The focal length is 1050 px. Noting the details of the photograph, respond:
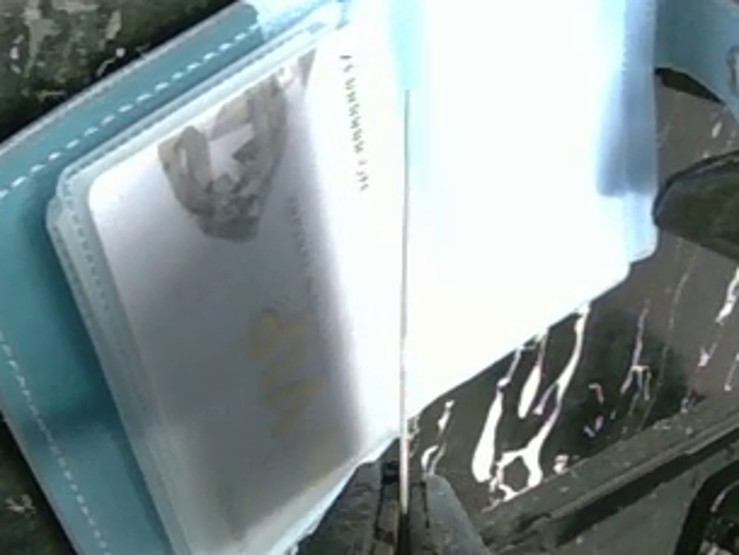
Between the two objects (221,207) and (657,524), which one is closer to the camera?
(221,207)

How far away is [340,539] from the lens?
4.44 inches

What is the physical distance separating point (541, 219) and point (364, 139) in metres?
0.06

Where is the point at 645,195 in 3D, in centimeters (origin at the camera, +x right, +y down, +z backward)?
(6.3, -1.9, -23.9)

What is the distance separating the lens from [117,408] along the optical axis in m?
0.15

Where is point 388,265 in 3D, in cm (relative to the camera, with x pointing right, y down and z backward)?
(0.4, -0.2, -19.1)

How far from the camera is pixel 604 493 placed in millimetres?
350

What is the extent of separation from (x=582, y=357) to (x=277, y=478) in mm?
128

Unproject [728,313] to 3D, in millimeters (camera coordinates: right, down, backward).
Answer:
(128, 13, -368)

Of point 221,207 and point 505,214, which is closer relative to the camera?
point 221,207

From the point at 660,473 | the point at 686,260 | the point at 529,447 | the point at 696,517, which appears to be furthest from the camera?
the point at 696,517

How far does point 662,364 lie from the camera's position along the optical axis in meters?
0.34

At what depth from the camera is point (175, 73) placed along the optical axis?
0.477 feet

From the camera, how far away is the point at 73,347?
0.14m

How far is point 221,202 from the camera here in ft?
0.50

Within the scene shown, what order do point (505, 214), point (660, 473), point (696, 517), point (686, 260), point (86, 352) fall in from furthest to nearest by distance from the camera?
1. point (696, 517)
2. point (660, 473)
3. point (686, 260)
4. point (505, 214)
5. point (86, 352)

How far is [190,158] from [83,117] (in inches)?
0.62

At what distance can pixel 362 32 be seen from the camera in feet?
0.54

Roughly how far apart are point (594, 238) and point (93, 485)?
0.12 m

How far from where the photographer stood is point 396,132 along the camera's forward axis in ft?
0.59

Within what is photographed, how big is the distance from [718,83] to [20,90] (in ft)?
0.45

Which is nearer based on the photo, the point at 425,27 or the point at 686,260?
the point at 425,27

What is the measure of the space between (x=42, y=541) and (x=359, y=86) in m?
0.09
